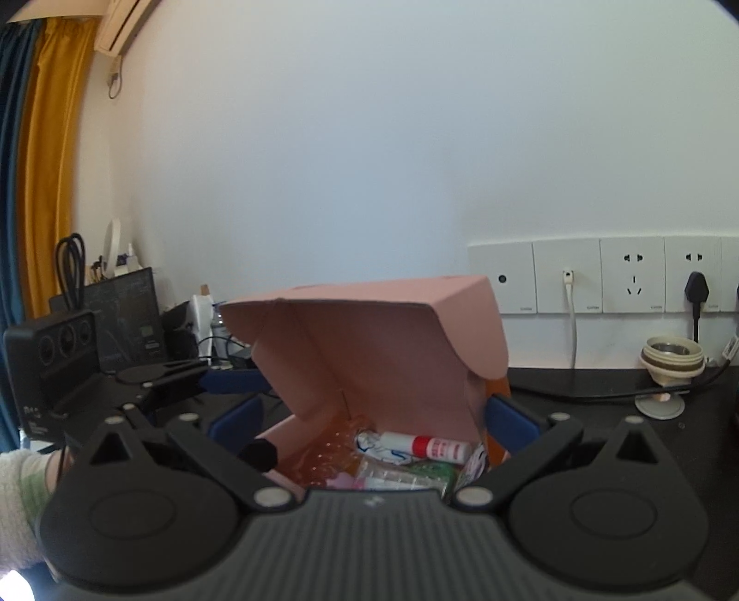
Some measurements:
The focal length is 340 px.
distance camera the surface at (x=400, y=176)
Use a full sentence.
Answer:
The distance from the camera to the surface at (x=400, y=176) comes out to 45.2 cm.
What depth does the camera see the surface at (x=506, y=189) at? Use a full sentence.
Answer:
The depth of the surface at (x=506, y=189) is 37.8 cm.
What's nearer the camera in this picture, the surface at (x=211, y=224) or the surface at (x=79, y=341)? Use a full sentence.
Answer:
When the surface at (x=211, y=224) and the surface at (x=79, y=341) are compared by distance to the camera, the closer is the surface at (x=79, y=341).
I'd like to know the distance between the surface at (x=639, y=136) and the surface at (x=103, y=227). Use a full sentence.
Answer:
The real-world distance between the surface at (x=639, y=136) and the surface at (x=103, y=227) is approximately 176.9 cm.
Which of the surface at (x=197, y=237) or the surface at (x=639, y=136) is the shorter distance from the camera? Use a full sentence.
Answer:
Of the surface at (x=197, y=237) and the surface at (x=639, y=136), the lower depth value goes to the surface at (x=639, y=136).
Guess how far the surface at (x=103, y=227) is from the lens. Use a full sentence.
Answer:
The depth of the surface at (x=103, y=227) is 115.3 cm.
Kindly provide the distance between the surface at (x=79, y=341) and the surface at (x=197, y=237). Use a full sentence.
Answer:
Measured in 3D, the distance from the surface at (x=79, y=341) to the surface at (x=197, y=237) is 69.4 cm.
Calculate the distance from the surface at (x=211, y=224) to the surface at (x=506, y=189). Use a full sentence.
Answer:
The surface at (x=211, y=224) and the surface at (x=506, y=189) are 65.9 cm apart.
